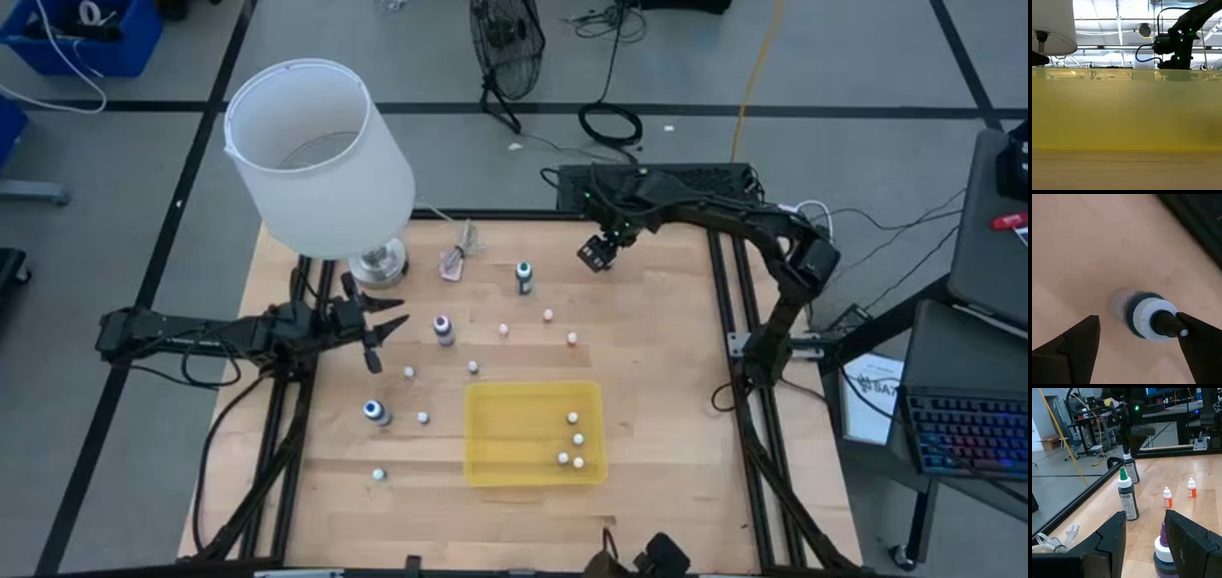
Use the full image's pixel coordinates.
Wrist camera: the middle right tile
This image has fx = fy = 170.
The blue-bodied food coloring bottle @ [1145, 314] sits 0.9 centimeters from the gripper's fingertips.
